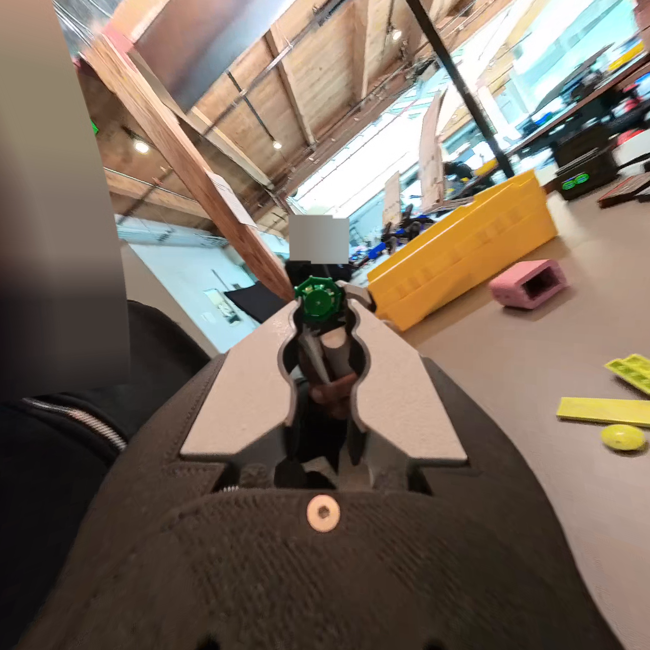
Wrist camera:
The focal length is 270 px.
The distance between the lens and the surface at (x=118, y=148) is 3.01 metres.
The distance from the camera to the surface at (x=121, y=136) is 2.90 metres.
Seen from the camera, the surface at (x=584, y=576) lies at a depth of 0.11 metres.
